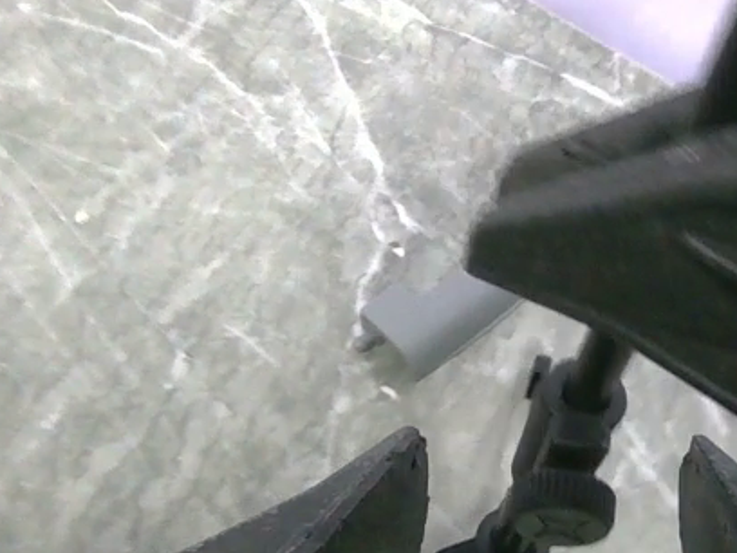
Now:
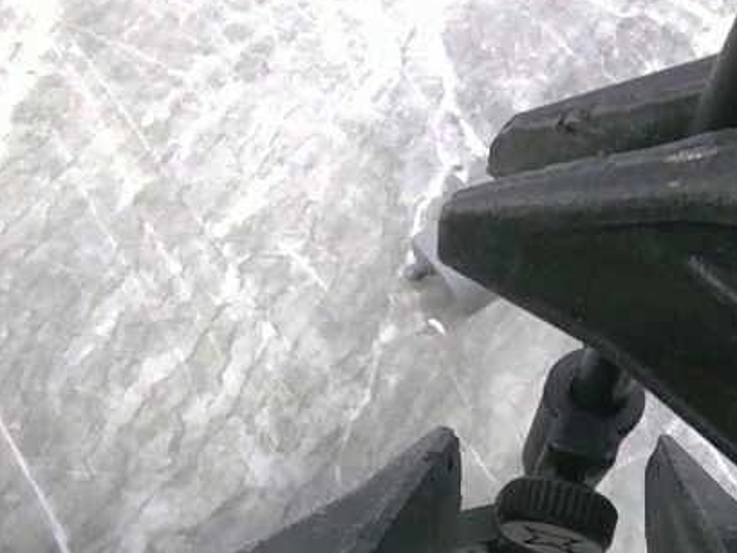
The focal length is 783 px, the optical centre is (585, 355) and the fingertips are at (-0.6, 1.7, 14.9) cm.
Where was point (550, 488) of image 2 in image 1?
[558, 477]
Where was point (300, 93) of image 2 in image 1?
[235, 183]
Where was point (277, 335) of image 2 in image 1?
[231, 414]
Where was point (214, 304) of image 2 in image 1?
[164, 389]
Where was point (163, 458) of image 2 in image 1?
[122, 546]
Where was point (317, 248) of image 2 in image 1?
[264, 328]
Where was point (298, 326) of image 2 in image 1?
[253, 403]
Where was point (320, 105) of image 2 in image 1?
[255, 193]
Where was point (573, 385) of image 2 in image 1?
[565, 389]
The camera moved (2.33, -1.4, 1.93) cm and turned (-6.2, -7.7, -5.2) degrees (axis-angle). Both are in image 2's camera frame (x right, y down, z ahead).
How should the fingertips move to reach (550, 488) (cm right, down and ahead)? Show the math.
Same point in image 1: (558, 477)
Lens distortion: small
With the camera's turn undone = (558, 477) rotated by (6.2, 7.7, 5.2) degrees = (656, 393)
Disparity in x = 656 - 550 = 106 px
Pixels from centre = 656 - 585 = 71 px
Depth = (focal length * move right - pixels from centre * move ahead) / disparity = (783 * 2.33 - 71 * 1.93) / 106 = (1824.39 - 137.03) / 106 = 1687.36 / 106 = 15.9 cm
Right of the camera = (x - centre x) * depth / focal length = (550 - 585) * 15.9 / 783 = -0.7 cm
Down from the camera = (y - centre y) * depth / focal length = (488 - 355) * 15.9 / 783 = 2.7 cm
From the fingertips = (right, down, depth) - fingertips = (-0.7, 2.7, 15.9) - (-0.6, 1.7, 14.9) = (-0.1, 1.0, 1.0) cm
Between the fingers? maybe
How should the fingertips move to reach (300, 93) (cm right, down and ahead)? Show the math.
Same point in image 1: (235, 183)
Lens distortion: small
With the camera's turn undone = (235, 183) rotated by (6.2, 7.7, 5.2) degrees = (366, 76)
Disparity in x = 366 - 300 = 66 px
Pixels from centre = 366 - 585 = -219 px
Depth = (focal length * move right - pixels from centre * move ahead) / disparity = (783 * 2.33 - (-219) * 1.93) / 66 = (1824.39 - (-422.67)) / 66 = 2247.06 / 66 = 34.0 cm
Right of the camera ≈ -12.4 cm
Down from the camera ≈ -11.5 cm
From the fingertips = (right, down, depth) - fingertips = (-12.4, -11.5, 34.0) - (-0.6, 1.7, 14.9) = (-11.8, -13.2, 19.1) cm
Between the fingers? no
